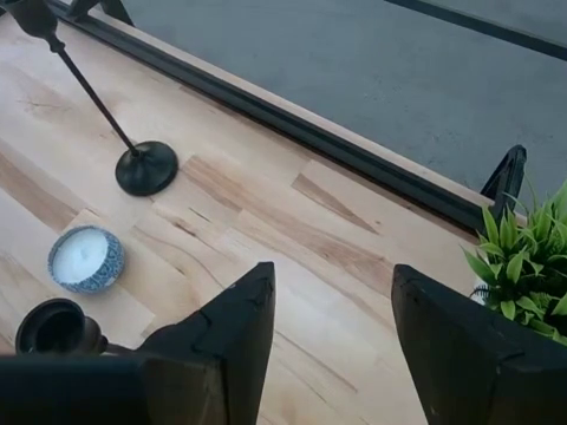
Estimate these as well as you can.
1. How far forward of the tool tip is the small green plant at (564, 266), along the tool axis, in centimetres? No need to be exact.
9 cm
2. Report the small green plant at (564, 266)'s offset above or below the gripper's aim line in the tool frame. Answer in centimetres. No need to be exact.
Down by 5 cm
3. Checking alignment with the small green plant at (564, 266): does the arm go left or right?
Right
